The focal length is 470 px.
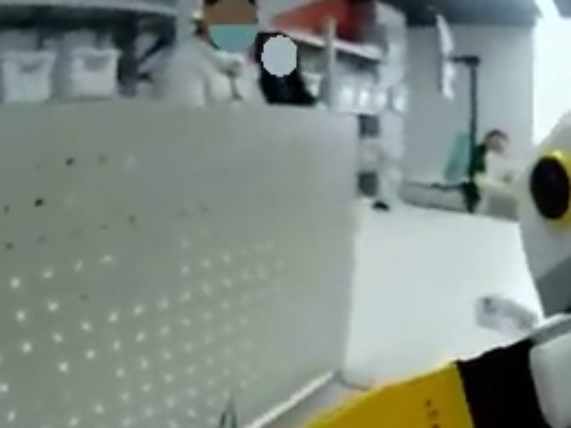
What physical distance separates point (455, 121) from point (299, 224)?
15.844ft

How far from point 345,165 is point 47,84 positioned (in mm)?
1998

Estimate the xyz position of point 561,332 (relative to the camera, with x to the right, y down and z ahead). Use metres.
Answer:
(0.064, 0.025, 0.091)

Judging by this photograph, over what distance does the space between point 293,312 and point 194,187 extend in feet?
0.72

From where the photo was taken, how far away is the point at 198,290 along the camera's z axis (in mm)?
423

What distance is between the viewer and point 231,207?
44.2 cm

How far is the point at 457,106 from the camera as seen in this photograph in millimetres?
4827

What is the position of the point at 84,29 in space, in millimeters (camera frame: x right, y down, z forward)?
(-1229, -1214, 2619)

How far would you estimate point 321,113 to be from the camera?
54.4cm

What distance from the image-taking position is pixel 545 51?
172.37 inches

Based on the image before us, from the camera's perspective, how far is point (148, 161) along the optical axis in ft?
1.18

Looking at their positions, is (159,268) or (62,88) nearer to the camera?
(159,268)

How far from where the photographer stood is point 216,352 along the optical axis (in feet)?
1.48

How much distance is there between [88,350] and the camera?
335 millimetres

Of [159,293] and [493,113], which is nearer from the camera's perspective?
[159,293]

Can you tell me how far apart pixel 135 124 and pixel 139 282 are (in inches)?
5.08

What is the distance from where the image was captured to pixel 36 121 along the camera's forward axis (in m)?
0.28

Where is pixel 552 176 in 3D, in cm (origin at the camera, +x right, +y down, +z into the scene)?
(9.6, -1.6, 14.8)

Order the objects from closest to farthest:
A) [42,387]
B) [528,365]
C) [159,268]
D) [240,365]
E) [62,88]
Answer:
[528,365]
[42,387]
[159,268]
[240,365]
[62,88]

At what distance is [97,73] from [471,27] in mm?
4414

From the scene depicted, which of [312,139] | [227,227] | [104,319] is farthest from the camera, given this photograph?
[312,139]

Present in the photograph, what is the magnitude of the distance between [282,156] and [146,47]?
289.0cm

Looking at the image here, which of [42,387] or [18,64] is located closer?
[42,387]
